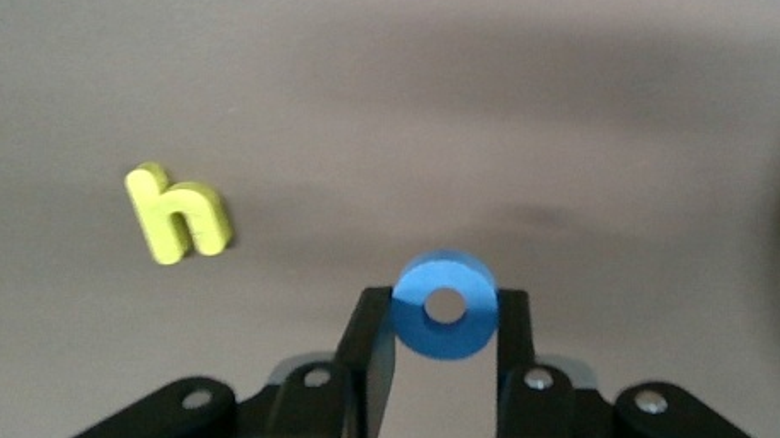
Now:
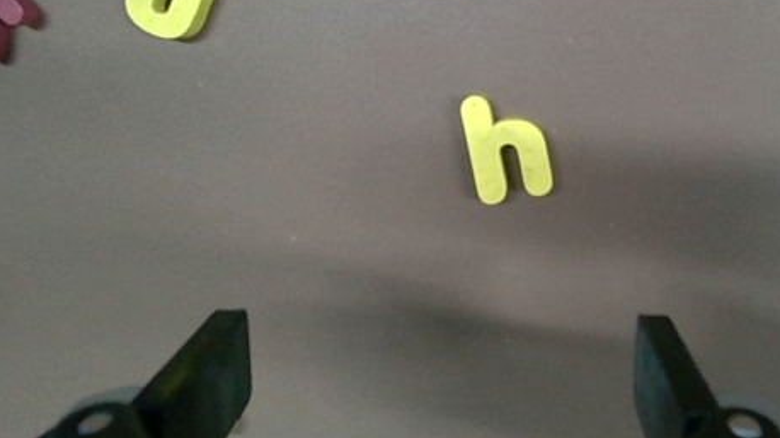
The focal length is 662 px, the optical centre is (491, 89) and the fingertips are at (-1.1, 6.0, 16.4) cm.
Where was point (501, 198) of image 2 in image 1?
[178, 259]
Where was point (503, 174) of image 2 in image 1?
[176, 238]
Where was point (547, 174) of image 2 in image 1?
[217, 235]
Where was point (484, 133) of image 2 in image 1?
[152, 203]
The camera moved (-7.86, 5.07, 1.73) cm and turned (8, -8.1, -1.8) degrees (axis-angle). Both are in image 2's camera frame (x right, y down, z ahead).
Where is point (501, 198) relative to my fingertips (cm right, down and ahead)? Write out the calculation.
Match in image 1: (178, 259)
Lens distortion: small
Without the rotation = (178, 259) rotated by (-8, 8.1, 1.8) degrees = (269, 341)
Disparity in x = 269 - 501 = -232 px
Pixels from centre = 269 - 491 = -222 px
Depth = (focal length * move right - pixels from centre * move ahead) / disparity = (662 * (-7.86) - (-222) * 1.73) / (-232) = (-5203.32 - (-384.06)) / (-232) = -4819.26 / (-232) = 20.8 cm
Right of the camera = (x - centre x) * depth / focal length = (501 - 491) * 20.8 / 662 = 0.3 cm
Down from the camera = (y - centre y) * depth / focal length = (198 - 89) * 20.8 / 662 = 3.4 cm
Offset = (right, down, depth) - fingertips = (0.3, 3.4, 20.8) - (-1.1, 6.0, 16.4) = (1.4, -2.6, 4.4) cm
Would the fingertips close on that exact spot? no
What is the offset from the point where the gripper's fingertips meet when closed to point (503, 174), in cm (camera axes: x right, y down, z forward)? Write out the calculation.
Match in image 1: (176, 238)
Lens distortion: small
Without the rotation = (176, 238) rotated by (-8, 8.1, 1.8) degrees = (269, 319)
Disparity in x = 269 - 503 = -234 px
Pixels from centre = 269 - 491 = -222 px
Depth = (focal length * move right - pixels from centre * move ahead) / disparity = (662 * (-7.86) - (-222) * 1.73) / (-234) = (-5203.32 - (-384.06)) / (-234) = -4819.26 / (-234) = 20.6 cm
Right of the camera = (x - centre x) * depth / focal length = (503 - 491) * 20.6 / 662 = 0.4 cm
Down from the camera = (y - centre y) * depth / focal length = (174 - 89) * 20.6 / 662 = 2.6 cm
Offset = (right, down, depth) - fingertips = (0.4, 2.6, 20.6) - (-1.1, 6.0, 16.4) = (1.5, -3.4, 4.2) cm
Would the fingertips close on that exact spot? no
